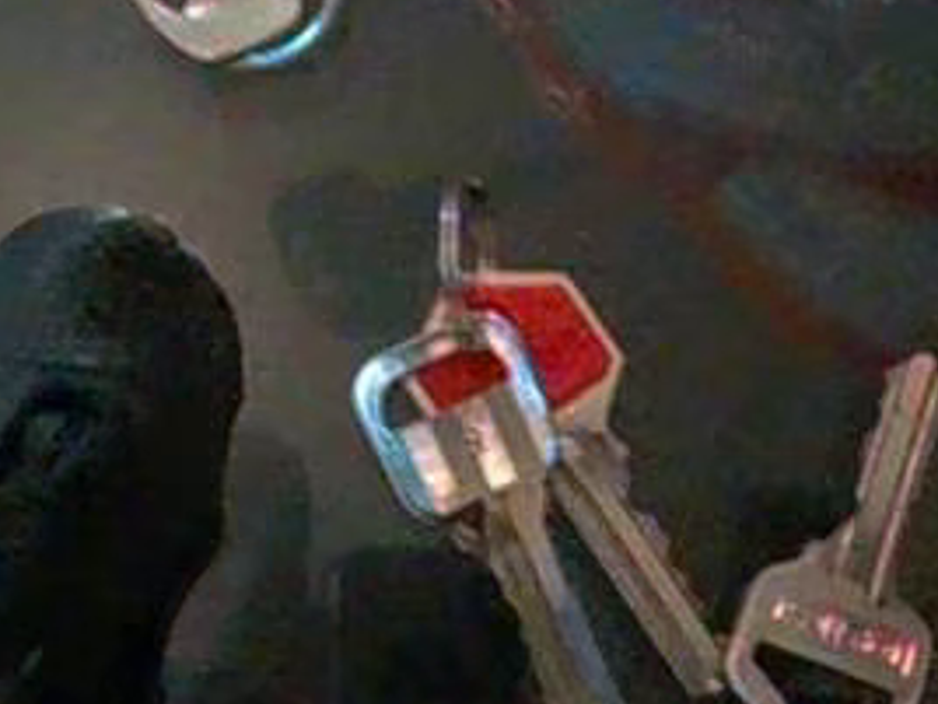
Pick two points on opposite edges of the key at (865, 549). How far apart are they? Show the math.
True span ≈ 3.5 cm
Edges: (825, 670), (930, 354)
Span in the image = sqrt((930 - 825)^2 + (670 - 354)^2) = 333 px
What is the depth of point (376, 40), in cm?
15.4
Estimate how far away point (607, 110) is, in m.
0.155
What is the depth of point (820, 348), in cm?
15.1
